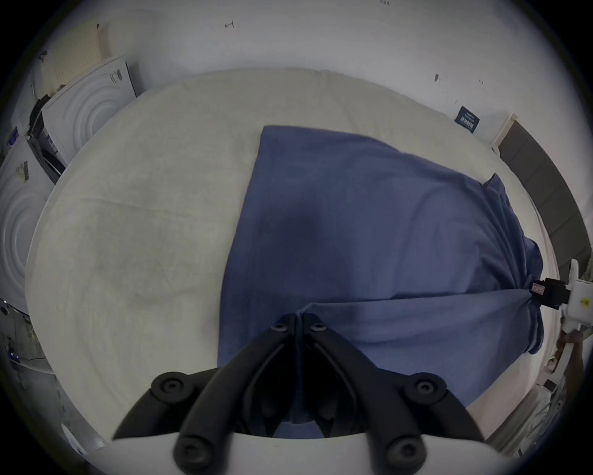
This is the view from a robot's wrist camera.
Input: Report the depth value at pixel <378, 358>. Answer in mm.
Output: around 103 millimeters
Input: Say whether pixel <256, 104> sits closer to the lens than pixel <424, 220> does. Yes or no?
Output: no
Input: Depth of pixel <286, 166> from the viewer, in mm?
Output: around 172 millimeters
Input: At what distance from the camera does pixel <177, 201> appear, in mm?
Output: around 147 millimeters
